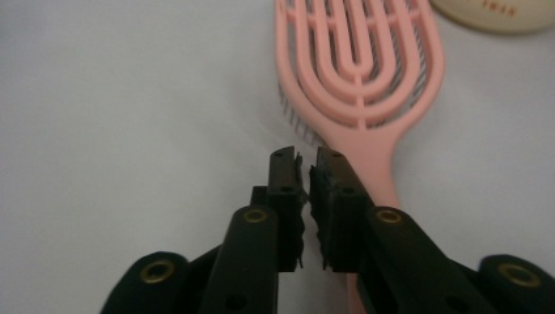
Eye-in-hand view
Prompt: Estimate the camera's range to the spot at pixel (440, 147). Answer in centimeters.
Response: 14.0cm.

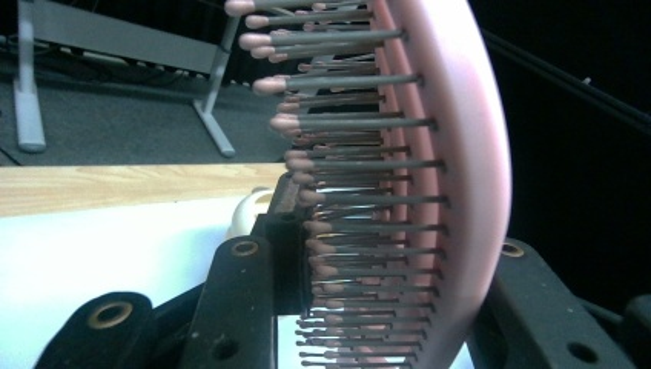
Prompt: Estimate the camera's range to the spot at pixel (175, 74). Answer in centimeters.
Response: 208.7cm.

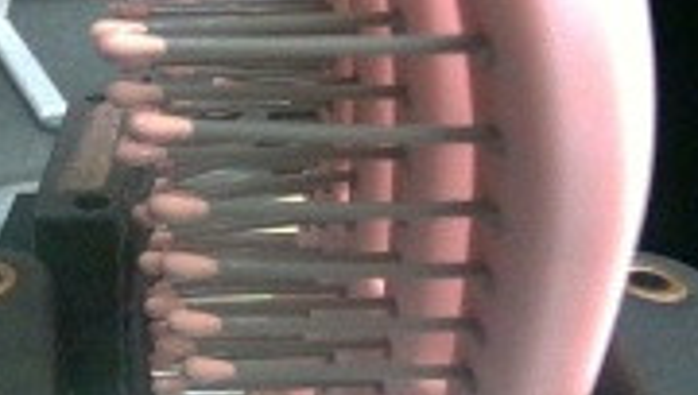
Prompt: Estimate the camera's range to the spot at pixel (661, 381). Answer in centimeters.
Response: 7.0cm.

